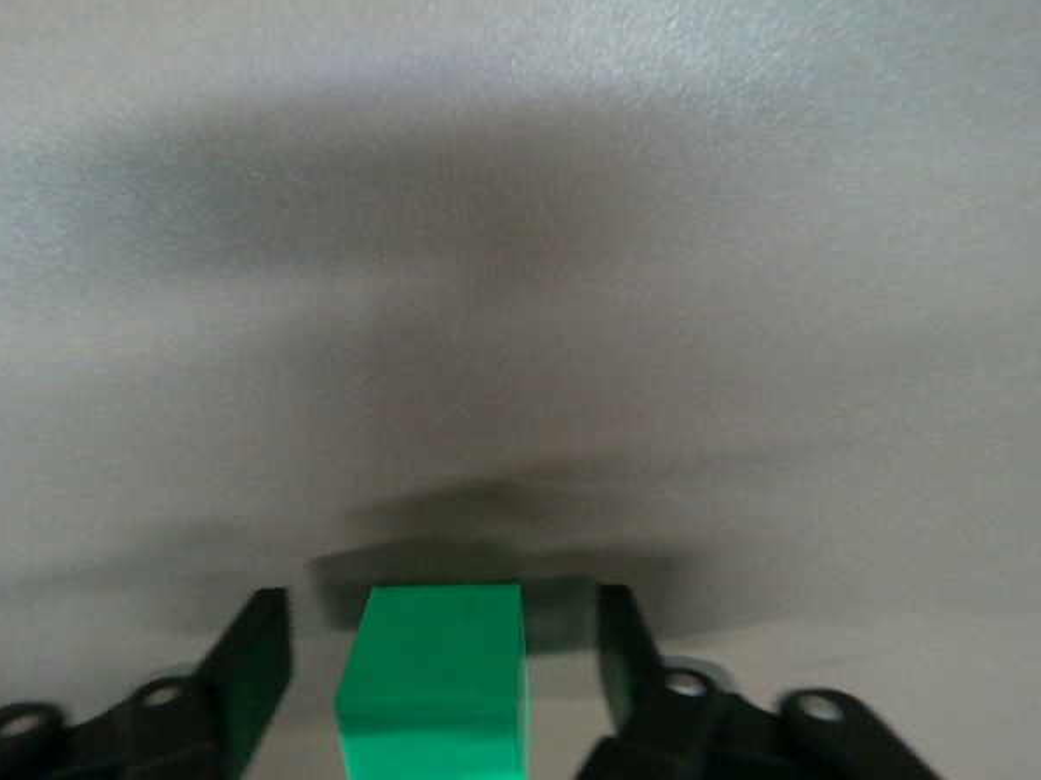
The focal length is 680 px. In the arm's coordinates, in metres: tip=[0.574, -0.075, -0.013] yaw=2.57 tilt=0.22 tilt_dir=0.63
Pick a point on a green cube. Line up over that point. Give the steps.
Green cube: pixel (432, 693)
Where the gripper would land: (444, 610)
Gap right in the picture ≈ 0.002 m
Gap up in the picture ≈ 0.007 m (measured parallel to the ground, though from here the point appears below the landing spot)
Picture right, in the arm's axes = (cos(yaw), sin(yaw)) = (cos(2.57), sin(2.57)) = (-0.841, 0.541)
Picture up, in the arm's axes = (-sin(yaw), cos(yaw)) = (-0.541, -0.841)
Move = gap right × picture right + gap up × picture up = 0.002 × (-0.841, 0.541) + 0.007 × (-0.541, -0.841) = (-0.005, -0.005) m
Target = tip + move = (0.574, -0.075) + (-0.005, -0.005) = (0.569, -0.080) m
Length of the move = √((-0.005)² + (-0.005)²) = 0.007 m
Already lined up (within 0.02 m)? 0.007 < 0.02, so yes
